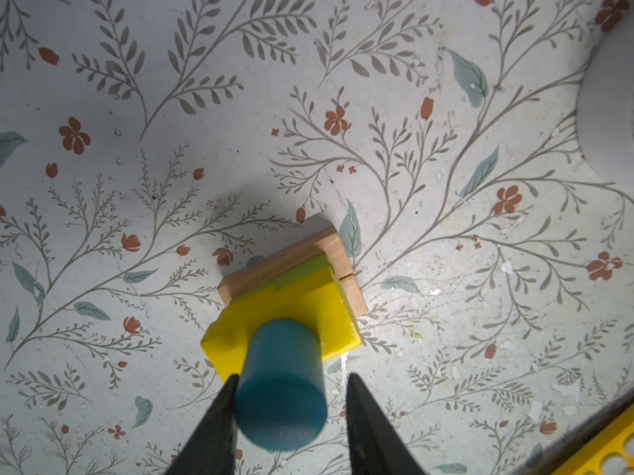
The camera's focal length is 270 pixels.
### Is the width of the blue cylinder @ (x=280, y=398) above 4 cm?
no

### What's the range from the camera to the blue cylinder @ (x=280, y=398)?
around 0.081 m

